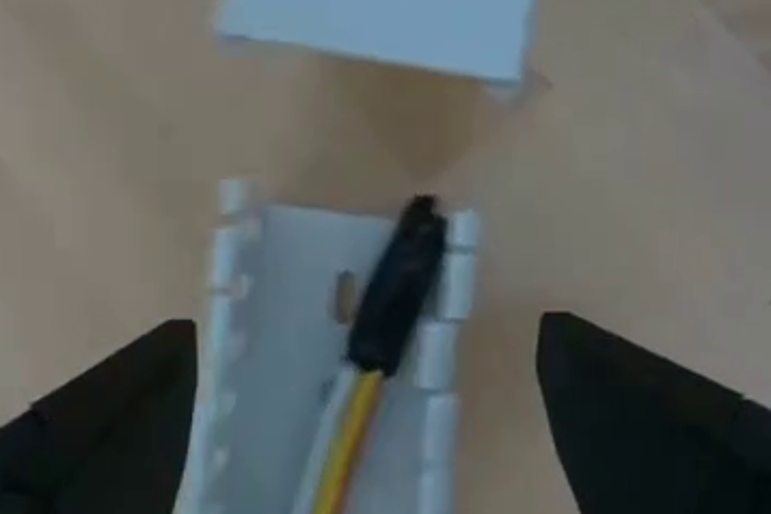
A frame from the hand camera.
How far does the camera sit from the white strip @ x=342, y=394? 17.7 cm
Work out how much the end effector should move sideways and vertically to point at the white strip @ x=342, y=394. left: 0.0 cm / down: 4.4 cm
